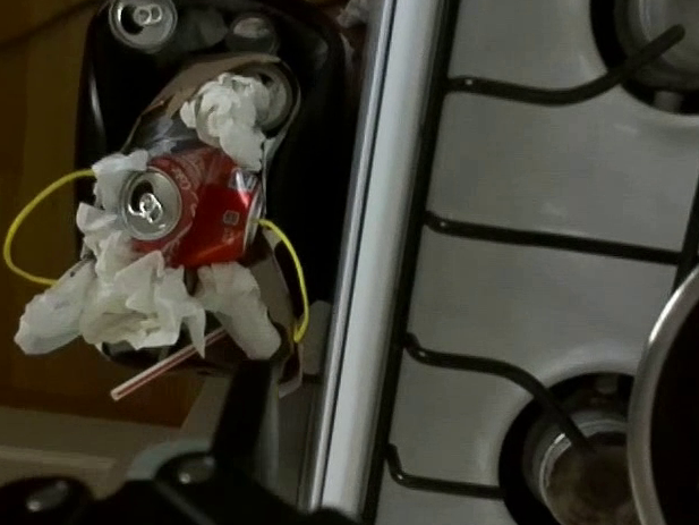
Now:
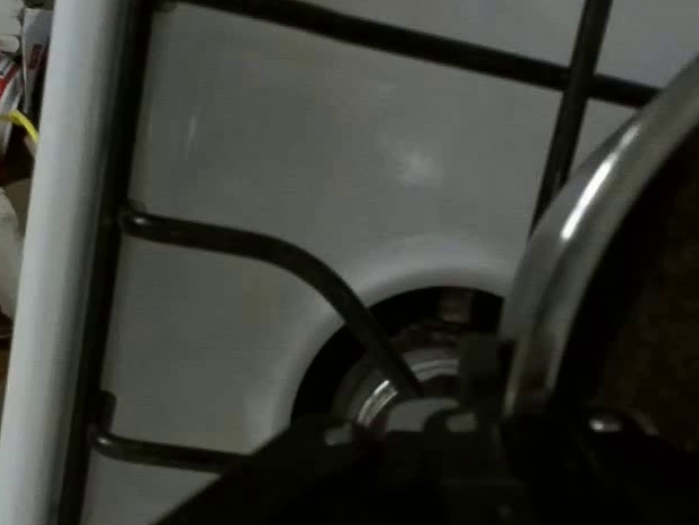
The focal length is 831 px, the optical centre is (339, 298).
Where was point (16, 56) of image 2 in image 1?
[258, 173]
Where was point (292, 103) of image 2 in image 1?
[502, 266]
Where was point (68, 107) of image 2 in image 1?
[374, 284]
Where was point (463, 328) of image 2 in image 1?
[612, 396]
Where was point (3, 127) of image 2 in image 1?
[252, 227]
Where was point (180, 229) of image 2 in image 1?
[447, 359]
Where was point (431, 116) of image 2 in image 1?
[590, 268]
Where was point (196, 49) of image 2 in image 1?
[445, 241]
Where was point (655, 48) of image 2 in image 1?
out of view
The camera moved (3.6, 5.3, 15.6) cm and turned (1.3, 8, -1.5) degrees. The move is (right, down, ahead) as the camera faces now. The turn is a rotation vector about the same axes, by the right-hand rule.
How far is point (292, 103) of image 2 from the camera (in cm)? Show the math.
Match in image 1: (502, 266)
Lens distortion: small
Corrected for the turn = (502, 266) rotated by (-1.3, -8, 1.5) degrees = (384, 288)
Parallax in y = 288 - 103 = 185 px
Pixels from centre = 288 - 298 = -10 px
Depth = (focal length * move down - pixels from centre * move ahead) / parallax = (831 * 5.3 - (-10) * 15.6) / 185 = (4404.3 - (-156)) / 185 = 4560.3 / 185 = 24.7 cm
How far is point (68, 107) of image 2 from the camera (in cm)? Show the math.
Match in image 1: (374, 284)
Lens distortion: small
Corrected for the turn = (374, 284) rotated by (-1.3, -8, 1.5) degrees = (258, 302)
Parallax in y = 302 - 107 = 195 px
Pixels from centre = 302 - 298 = 4 px
Depth = (focal length * move down - pixels from centre * move ahead) / parallax = (831 * 5.3 - 4 * 15.6) / 195 = (4404.3 - 62.4) / 195 = 4341.9 / 195 = 22.3 cm
